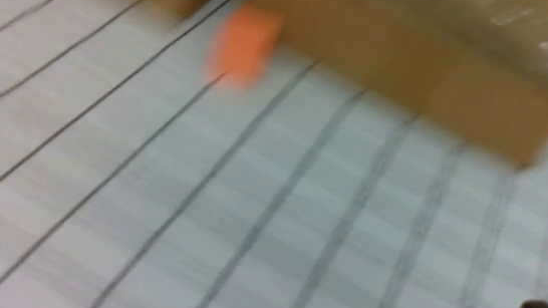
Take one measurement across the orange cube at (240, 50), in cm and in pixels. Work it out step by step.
Actual size ~ 6.3 cm
Edge pixels: (227, 82), (260, 8)
Size in the image = sqrt((260 - 227)**2 + (82 - 8)**2) = 81 px
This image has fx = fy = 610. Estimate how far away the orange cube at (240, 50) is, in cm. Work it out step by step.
Distance = focal length * actual size / size in the image = 610 * 6.3 / 81 = 47.4 cm
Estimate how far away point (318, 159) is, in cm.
44.9
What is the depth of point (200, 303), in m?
0.346
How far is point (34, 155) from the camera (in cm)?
38.4
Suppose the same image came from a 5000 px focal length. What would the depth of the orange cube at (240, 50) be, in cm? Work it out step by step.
Distance = focal length * actual size / size in the image = 5000 * 6.3 / 81 = 388.9 cm
